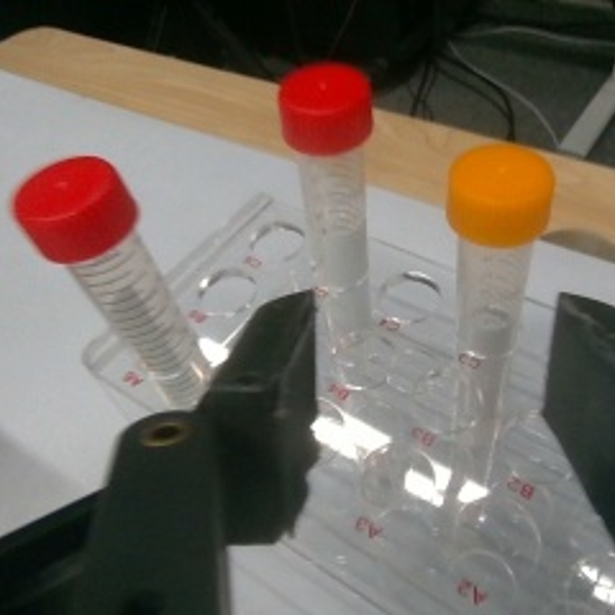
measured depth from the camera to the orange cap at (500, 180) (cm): 10.8
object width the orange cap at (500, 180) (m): 0.019
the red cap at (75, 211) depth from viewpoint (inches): 4.0
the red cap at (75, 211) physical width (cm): 1.9
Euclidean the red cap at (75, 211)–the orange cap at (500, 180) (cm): 8.0
